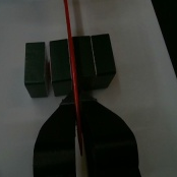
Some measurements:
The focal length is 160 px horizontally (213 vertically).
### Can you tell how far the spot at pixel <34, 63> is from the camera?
5.9 in

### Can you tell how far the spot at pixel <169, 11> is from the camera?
8.9 in

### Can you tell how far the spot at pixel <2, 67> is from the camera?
7.1 in

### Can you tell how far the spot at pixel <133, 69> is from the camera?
7.6 in

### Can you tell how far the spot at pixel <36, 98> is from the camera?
6.9 in

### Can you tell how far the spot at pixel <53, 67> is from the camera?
5.7 in

